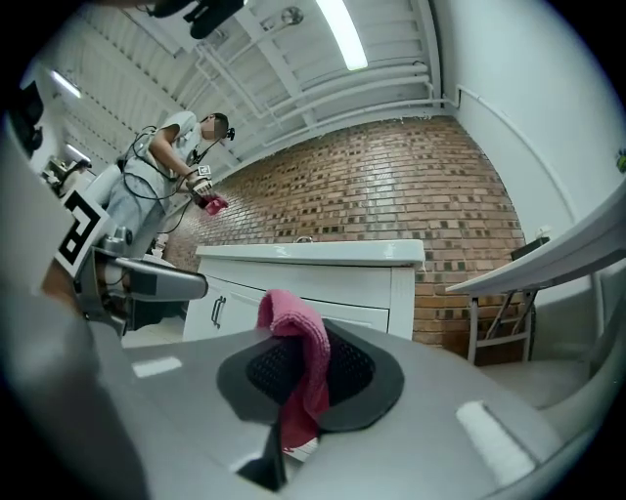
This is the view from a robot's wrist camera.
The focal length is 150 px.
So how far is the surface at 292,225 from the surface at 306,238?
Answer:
Around 0.209m
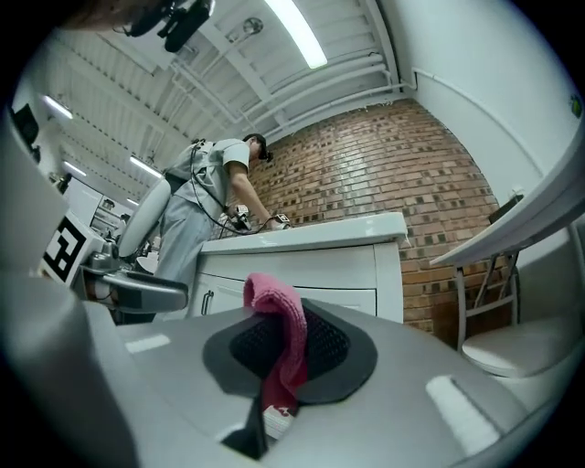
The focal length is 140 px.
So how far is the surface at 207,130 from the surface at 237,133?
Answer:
Around 0.524m
